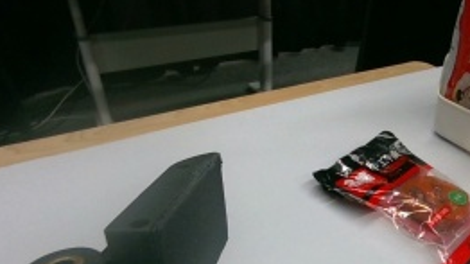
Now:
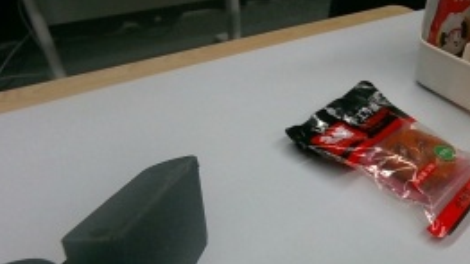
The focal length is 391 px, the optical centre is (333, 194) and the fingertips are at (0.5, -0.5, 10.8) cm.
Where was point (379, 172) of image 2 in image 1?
[397, 213]
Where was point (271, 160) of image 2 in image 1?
[298, 200]
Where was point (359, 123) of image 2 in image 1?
[380, 168]
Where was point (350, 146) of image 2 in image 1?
[371, 189]
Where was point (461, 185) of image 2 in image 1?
out of view
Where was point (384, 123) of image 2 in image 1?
[403, 169]
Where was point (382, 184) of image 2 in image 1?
[400, 225]
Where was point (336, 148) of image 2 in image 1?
[358, 191]
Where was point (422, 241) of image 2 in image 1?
out of view
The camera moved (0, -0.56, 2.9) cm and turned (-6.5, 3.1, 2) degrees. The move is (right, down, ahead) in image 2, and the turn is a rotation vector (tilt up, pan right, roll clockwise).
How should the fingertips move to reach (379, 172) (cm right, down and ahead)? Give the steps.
In image 1: (397, 213)
Lens distortion: small
Corrected for the turn = (397, 213) rotated by (6.5, -3.1, -2) degrees = (375, 167)
Parallax in y = 167 - 172 = -5 px, too small to triangulate
Depth ≈ 30.3 cm
Right of the camera = (x - centre x) × depth / focal length = (379 - 333) × 30.3 / 391 = 3.6 cm
Down from the camera = (y - centre y) × depth / focal length = (172 - 194) × 30.3 / 391 = -1.7 cm
From the fingertips = (right, down, depth) - fingertips = (3.6, -1.7, 30.3) - (0.5, -0.5, 10.8) = (3.1, -1.2, 19.5) cm
Would the fingertips close on that exact spot? no
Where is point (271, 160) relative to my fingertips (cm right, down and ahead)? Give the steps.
In image 1: (298, 200)
Lens distortion: small
Corrected for the turn = (298, 200) rotated by (6.5, -3.1, -2) degrees = (276, 157)
Parallax in x = 276 - 271 = 5 px, too small to triangulate
Depth ≈ 31.6 cm
Right of the camera = (x - centre x) × depth / focal length = (271 - 333) × 31.6 / 391 = -5.0 cm
Down from the camera = (y - centre y) × depth / focal length = (160 - 194) × 31.6 / 391 = -2.7 cm
From the fingertips = (right, down, depth) - fingertips = (-5.0, -2.7, 31.6) - (0.5, -0.5, 10.8) = (-5.5, -2.2, 20.8) cm
Would the fingertips close on that exact spot? no
